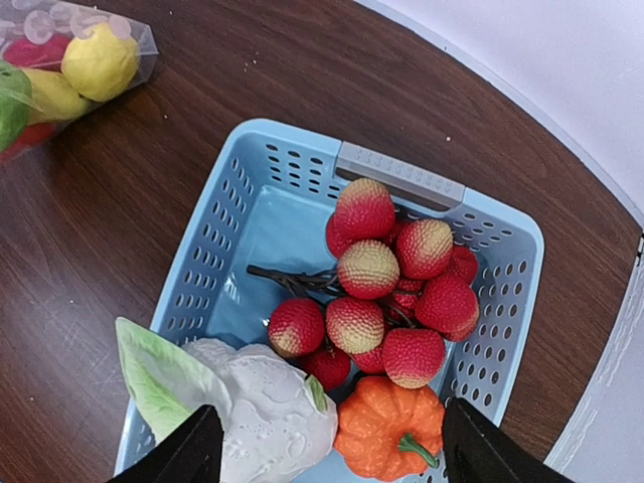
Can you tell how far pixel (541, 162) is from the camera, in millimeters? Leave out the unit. 296
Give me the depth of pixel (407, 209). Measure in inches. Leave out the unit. 8.5
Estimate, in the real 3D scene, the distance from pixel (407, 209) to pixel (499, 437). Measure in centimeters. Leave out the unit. 16.6
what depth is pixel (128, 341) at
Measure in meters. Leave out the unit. 0.165
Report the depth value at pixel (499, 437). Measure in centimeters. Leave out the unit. 6.5
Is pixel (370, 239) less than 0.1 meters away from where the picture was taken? No
